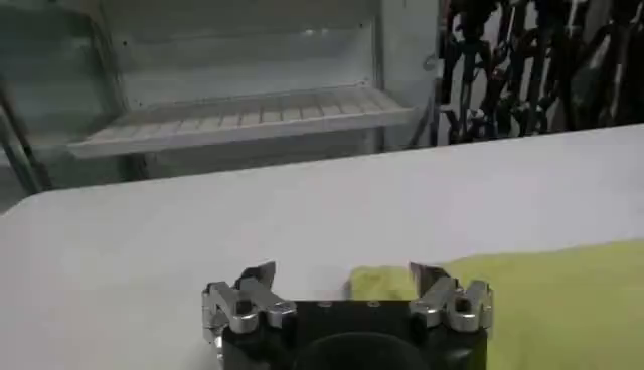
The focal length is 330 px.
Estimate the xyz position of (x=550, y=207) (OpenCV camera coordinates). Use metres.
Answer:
(0.226, 0.018, 0.327)

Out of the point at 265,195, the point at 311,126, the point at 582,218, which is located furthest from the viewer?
the point at 311,126

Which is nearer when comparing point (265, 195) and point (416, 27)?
point (265, 195)

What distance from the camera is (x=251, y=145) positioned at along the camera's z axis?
125.0 centimetres

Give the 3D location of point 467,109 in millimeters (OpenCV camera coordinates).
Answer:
(450, -250, 1032)

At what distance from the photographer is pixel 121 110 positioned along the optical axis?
112.3 cm

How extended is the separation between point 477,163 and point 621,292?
0.759 ft

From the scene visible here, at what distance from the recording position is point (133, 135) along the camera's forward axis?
89.0 centimetres

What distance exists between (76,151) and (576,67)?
5.463 feet

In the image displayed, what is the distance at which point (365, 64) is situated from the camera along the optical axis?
121.0cm

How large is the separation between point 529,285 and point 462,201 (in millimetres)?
128

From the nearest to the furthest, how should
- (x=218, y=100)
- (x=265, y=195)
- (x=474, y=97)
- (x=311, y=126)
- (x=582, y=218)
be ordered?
1. (x=582, y=218)
2. (x=265, y=195)
3. (x=311, y=126)
4. (x=474, y=97)
5. (x=218, y=100)

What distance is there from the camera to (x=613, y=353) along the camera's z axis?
18.4 cm

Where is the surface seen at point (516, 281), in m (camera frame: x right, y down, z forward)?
(0.140, 0.067, 0.239)

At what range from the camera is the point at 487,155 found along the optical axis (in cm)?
45.1

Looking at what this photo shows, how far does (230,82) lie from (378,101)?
20.77 inches

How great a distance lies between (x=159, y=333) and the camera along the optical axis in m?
0.223

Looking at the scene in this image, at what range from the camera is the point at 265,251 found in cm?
29.5

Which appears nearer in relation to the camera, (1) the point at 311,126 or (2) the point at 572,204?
(2) the point at 572,204

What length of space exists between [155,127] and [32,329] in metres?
0.808

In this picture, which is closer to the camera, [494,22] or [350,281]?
[350,281]

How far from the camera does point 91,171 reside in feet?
3.112

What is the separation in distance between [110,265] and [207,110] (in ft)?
2.797
